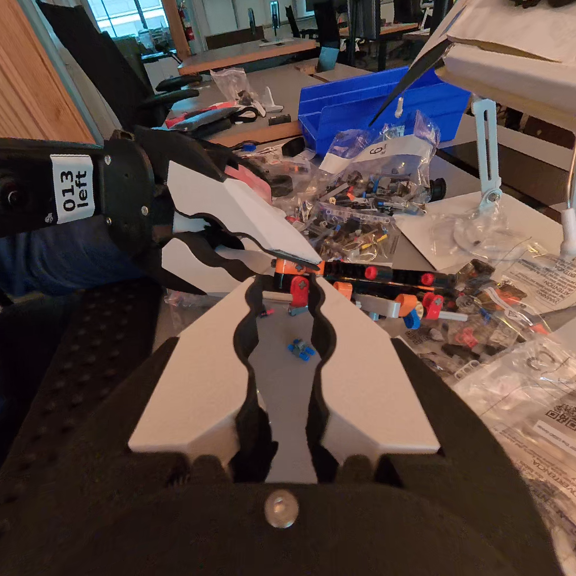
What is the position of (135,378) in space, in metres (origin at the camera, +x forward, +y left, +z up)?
(0.076, 0.041, -0.025)

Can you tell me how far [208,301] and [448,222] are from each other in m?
0.321

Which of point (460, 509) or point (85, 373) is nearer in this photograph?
point (460, 509)

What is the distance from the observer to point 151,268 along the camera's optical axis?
0.201 m

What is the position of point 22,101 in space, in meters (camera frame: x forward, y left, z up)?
(0.559, 0.493, 0.342)

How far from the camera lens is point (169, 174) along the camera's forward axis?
172 millimetres

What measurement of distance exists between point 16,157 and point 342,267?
6.64 inches

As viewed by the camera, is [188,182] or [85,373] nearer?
[188,182]

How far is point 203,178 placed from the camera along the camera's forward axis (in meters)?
0.161

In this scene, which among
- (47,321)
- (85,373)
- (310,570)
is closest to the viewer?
(310,570)

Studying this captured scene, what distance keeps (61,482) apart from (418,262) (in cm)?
36.2

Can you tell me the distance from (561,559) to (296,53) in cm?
208.9

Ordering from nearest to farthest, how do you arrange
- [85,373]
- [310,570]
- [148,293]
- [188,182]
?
1. [310,570]
2. [188,182]
3. [85,373]
4. [148,293]

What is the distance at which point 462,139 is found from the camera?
23.80 inches

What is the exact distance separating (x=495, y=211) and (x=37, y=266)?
54.2cm

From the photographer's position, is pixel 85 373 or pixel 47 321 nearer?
pixel 85 373

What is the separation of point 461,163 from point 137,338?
0.585m

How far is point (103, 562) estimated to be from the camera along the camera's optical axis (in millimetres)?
40

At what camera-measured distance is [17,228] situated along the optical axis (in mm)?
154

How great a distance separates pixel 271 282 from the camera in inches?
6.10

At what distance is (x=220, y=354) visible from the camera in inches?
3.35

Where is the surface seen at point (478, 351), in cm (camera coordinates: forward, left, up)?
(24.1, -15.8, -5.4)

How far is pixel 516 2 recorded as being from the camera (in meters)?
0.253
